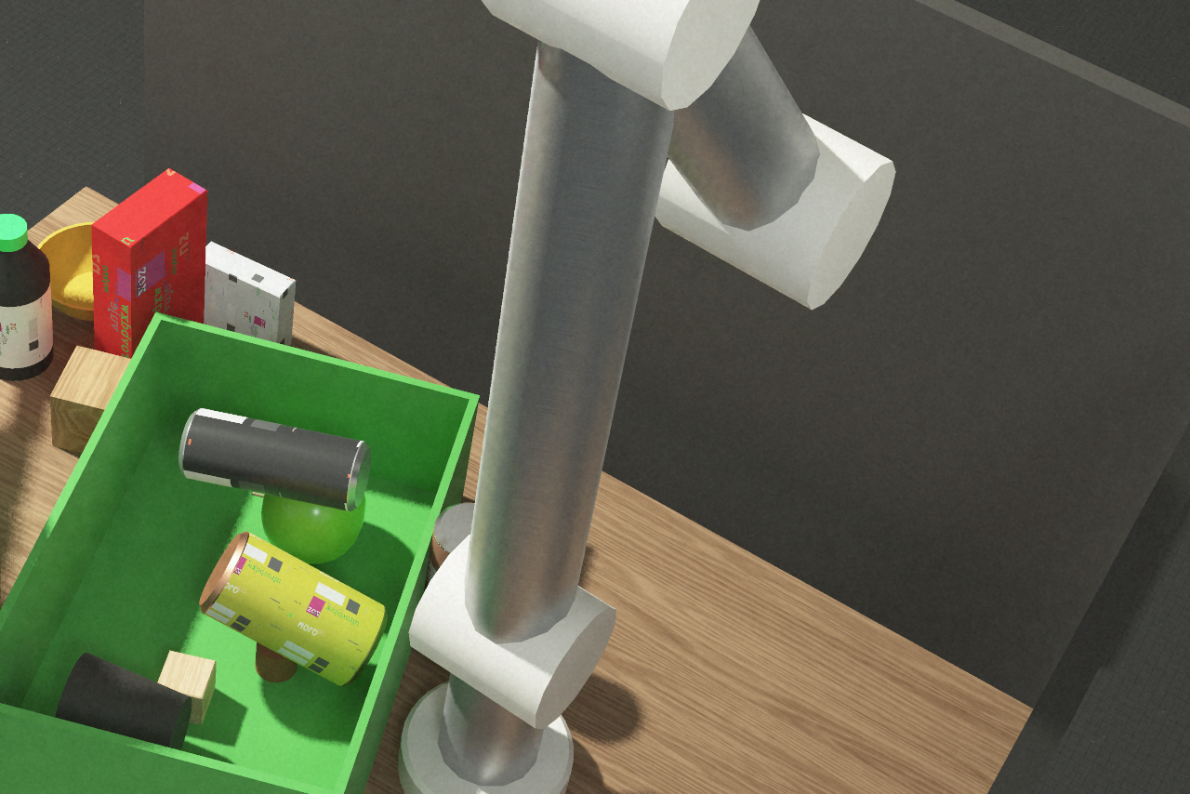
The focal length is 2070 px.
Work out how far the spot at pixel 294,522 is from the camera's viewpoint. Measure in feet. I'd estimate 5.1 feet.
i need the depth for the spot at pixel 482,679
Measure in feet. 4.4 feet, roughly.
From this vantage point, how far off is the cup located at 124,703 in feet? Looks like 4.6 feet.
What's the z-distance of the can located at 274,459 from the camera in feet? 4.9 feet from the camera.
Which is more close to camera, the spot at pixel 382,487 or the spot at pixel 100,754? It looks like the spot at pixel 100,754 is nearer.
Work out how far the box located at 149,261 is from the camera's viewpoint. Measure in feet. I'd say 5.2 feet.
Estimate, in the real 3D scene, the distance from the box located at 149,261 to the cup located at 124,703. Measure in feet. It comes to 1.2 feet.
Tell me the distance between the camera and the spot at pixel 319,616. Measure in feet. Close to 4.8 feet.
